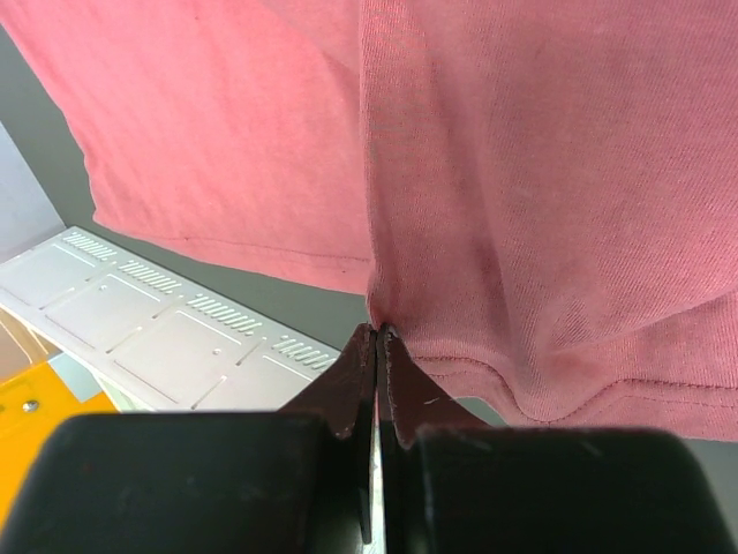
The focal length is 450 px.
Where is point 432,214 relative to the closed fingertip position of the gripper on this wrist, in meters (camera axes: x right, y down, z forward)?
(0.019, -0.041, 0.007)

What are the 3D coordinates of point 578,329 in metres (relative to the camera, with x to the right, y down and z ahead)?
(0.068, 0.017, 0.150)

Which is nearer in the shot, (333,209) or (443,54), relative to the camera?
(443,54)

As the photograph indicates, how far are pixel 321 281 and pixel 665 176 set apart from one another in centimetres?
15.9

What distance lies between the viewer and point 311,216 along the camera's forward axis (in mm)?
214

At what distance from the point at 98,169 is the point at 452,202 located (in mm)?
255

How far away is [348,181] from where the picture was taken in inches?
7.47

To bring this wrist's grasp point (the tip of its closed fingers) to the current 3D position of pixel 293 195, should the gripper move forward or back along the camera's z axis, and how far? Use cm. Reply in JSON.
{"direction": "forward", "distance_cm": 6.3}

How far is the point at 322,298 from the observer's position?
25.7cm

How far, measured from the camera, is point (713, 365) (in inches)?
5.58

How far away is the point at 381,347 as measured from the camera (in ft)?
0.399

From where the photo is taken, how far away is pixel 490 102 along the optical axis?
13.2 centimetres

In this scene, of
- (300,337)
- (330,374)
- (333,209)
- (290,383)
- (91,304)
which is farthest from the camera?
(91,304)

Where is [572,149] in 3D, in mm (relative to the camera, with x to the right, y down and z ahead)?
(57, -37, 128)

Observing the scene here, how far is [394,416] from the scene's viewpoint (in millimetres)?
76

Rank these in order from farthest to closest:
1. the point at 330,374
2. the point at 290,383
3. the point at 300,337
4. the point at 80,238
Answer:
the point at 80,238 > the point at 300,337 > the point at 290,383 > the point at 330,374

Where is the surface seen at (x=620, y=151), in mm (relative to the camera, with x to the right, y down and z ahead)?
(67, -35, 122)

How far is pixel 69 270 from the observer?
349 mm

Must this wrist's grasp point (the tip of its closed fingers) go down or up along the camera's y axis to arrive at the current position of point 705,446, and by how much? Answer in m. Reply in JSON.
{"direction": "down", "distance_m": 0.047}

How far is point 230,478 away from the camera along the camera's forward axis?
0.104 feet

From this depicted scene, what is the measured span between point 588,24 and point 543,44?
1.1cm

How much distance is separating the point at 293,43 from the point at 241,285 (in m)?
0.172

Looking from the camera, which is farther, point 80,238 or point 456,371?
point 80,238

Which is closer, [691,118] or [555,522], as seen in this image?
[555,522]

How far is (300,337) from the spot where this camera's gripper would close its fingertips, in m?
0.148

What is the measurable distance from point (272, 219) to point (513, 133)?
0.135 m
